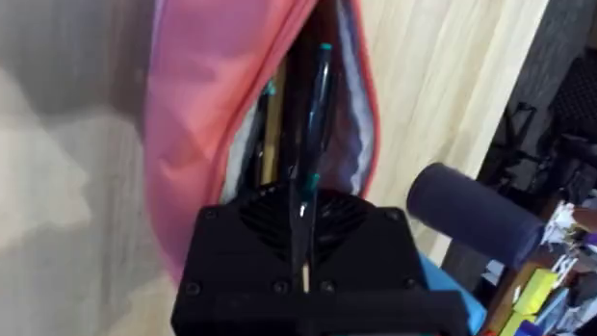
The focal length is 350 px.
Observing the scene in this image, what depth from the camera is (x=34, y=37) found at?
0.175 m

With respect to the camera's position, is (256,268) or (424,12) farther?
(424,12)

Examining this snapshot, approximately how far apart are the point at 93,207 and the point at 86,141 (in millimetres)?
45

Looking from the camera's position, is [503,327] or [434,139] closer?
[434,139]

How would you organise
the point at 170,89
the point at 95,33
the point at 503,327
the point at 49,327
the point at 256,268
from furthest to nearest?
the point at 503,327
the point at 49,327
the point at 95,33
the point at 170,89
the point at 256,268

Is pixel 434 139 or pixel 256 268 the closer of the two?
pixel 256 268

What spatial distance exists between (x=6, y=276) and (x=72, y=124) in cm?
10.2

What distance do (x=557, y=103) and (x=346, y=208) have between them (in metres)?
3.114

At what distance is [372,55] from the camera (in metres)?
0.297

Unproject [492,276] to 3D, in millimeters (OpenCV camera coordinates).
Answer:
(1702, 956, 3090)

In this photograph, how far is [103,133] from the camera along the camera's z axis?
0.209m

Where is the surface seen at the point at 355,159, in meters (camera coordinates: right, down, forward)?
(0.032, -0.005, 0.194)

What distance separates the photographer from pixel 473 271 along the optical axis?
9.649 ft

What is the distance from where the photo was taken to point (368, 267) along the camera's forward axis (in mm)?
125

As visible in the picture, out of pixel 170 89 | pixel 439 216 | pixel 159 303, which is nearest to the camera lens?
pixel 170 89

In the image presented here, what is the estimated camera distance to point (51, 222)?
0.213 m

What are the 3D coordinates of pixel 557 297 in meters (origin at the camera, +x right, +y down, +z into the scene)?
(1.006, 0.503, 1.369)

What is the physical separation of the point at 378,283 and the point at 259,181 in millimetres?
138

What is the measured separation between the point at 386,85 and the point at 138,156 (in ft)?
0.712

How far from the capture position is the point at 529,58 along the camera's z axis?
218.3 centimetres

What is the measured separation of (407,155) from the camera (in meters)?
0.380

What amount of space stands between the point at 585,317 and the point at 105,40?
2.139m

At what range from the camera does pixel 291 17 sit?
5.92 inches
